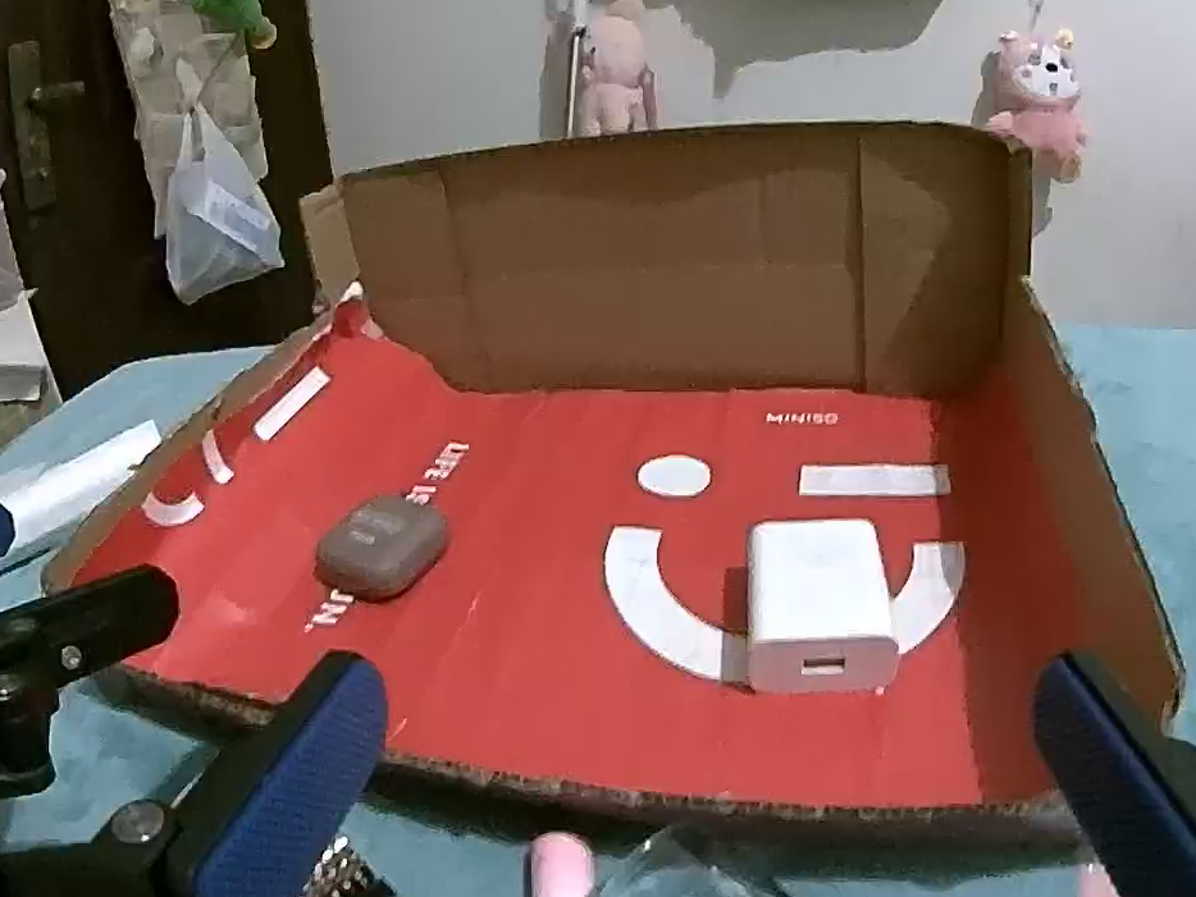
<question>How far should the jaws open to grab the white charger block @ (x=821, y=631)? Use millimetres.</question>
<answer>44</answer>
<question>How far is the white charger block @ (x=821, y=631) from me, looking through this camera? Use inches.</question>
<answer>8.9</answer>
